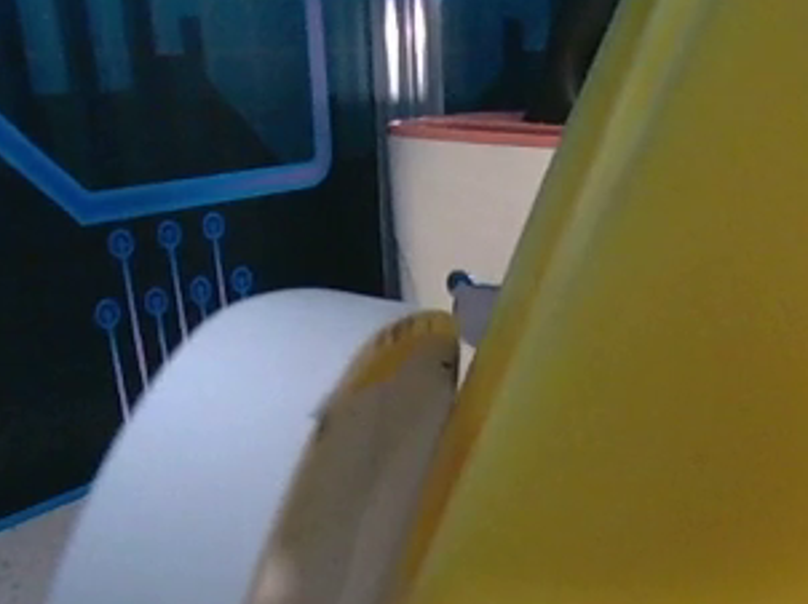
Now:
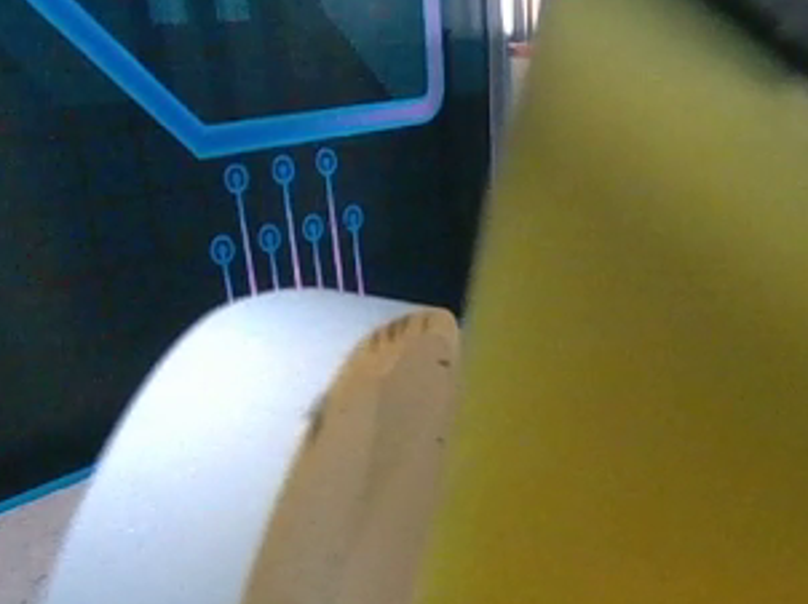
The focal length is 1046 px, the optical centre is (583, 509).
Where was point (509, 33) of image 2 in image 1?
[396, 99]
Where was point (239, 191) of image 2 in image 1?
[124, 255]
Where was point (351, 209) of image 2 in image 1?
[240, 271]
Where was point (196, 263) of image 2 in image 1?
[80, 327]
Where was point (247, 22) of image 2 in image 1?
[131, 92]
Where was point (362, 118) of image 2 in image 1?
[250, 183]
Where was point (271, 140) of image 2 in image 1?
[157, 205]
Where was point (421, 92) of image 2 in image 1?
[309, 156]
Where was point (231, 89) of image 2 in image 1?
[115, 157]
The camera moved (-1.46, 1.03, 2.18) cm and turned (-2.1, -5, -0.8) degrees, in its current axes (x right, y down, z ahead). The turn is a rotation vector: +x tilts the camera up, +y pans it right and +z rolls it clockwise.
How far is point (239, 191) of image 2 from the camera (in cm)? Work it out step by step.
Same point in image 1: (124, 255)
Lens distortion: small
Corrected for the turn = (124, 255) rotated by (2.1, 5, 0.8) degrees = (229, 218)
Parallax in y = 218 - 191 = 27 px
Pixels from centre = 218 - 509 = -291 px
Depth = (focal length * move down - pixels from centre * move ahead) / parallax = (1046 * 1.03 - (-291) * 2.18) / 27 = (1077.38 - (-634.38)) / 27 = 1711.76 / 27 = 63.4 cm
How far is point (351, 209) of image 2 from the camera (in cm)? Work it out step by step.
Same point in image 1: (240, 271)
Lens distortion: small
Corrected for the turn = (240, 271) rotated by (2.1, 5, 0.8) degrees = (339, 233)
Parallax in y = 233 - 209 = 24 px
Pixels from centre = 233 - 509 = -276 px
Depth = (focal length * move down - pixels from centre * move ahead) / parallax = (1046 * 1.03 - (-276) * 2.18) / 24 = (1077.38 - (-601.68)) / 24 = 1679.06 / 24 = 70.0 cm
